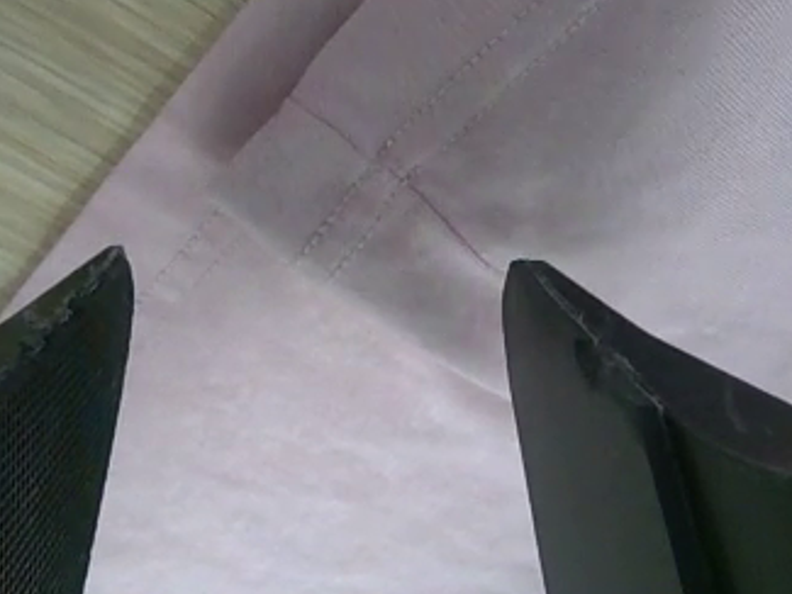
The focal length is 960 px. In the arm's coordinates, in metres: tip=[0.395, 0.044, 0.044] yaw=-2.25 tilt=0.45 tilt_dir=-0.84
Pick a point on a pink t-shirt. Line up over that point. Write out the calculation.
Pink t-shirt: at (734, 8)
Where the gripper would land: (315, 201)
Gap right in the picture ~ 0.068 m
Gap up in the picture ~ 0.037 m
Picture right, in the arm's axes = (cos(yaw), sin(yaw)) = (cos(-2.25), sin(-2.25)) = (-0.628, -0.778)
Picture up, in the arm's axes = (-sin(yaw), cos(yaw)) = (0.778, -0.628)
Move = gap right * picture right + gap up * picture up = 0.068 * (-0.628, -0.778) + 0.037 * (0.778, -0.628) = (-0.014, -0.076) m
Goal = tip + move = (0.395, 0.044) + (-0.014, -0.076) = (0.381, -0.032) m
Length of the move = sqrt((-0.014)**2 + (-0.076)**2) = 0.077 m
Lined up before the move (within 0.02 m)? 0.077 >= 0.02, so no
